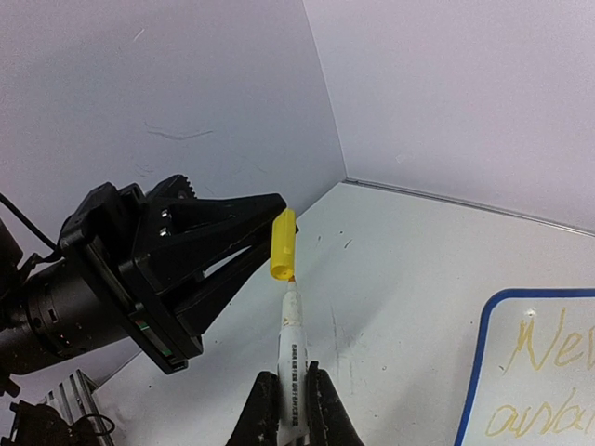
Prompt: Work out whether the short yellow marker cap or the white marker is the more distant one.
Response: The short yellow marker cap

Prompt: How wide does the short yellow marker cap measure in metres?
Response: Around 0.011 meters

